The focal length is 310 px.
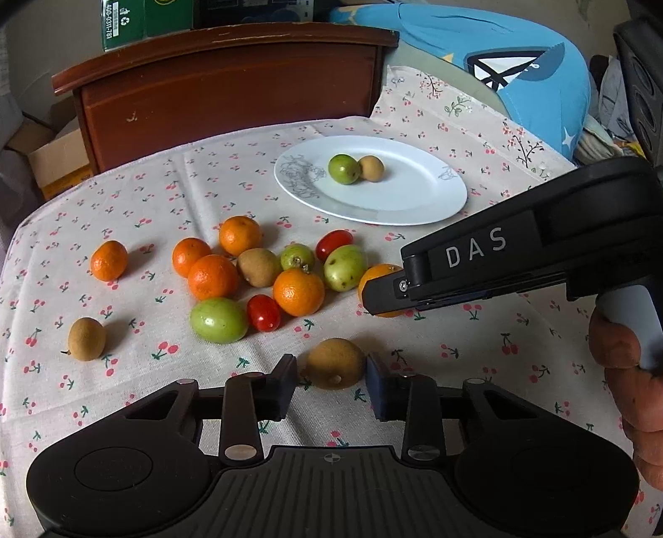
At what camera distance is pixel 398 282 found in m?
0.142

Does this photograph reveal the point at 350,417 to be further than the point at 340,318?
No

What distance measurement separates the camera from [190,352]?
0.167 metres

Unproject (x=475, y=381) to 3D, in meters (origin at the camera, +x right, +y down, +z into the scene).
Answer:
(0.048, 0.037, 0.091)

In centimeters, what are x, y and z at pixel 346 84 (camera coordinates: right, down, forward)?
(2.3, -29.2, 43.2)

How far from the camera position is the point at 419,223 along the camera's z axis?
25.2cm

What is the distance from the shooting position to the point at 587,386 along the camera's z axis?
0.499ft

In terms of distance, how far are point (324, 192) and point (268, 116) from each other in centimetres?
20.7

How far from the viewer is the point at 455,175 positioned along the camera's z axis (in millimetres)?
329

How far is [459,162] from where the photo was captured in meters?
0.383

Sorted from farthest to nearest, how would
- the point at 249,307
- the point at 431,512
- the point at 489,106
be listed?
the point at 489,106
the point at 249,307
the point at 431,512

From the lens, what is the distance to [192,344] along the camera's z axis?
0.171 m

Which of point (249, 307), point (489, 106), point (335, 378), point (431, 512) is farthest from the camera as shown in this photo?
point (489, 106)

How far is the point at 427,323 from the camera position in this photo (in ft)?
0.632

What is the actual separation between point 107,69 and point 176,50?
0.281 ft

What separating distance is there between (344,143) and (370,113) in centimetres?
16.1

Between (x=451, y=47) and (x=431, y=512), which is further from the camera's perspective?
(x=451, y=47)

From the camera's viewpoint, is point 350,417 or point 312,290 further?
point 312,290

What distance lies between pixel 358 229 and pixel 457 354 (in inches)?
5.23

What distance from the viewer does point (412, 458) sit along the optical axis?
0.058 meters

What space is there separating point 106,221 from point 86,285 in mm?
93

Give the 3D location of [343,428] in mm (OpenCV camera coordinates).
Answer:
(6, 79, 142)

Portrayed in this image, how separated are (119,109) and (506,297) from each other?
1.515 feet
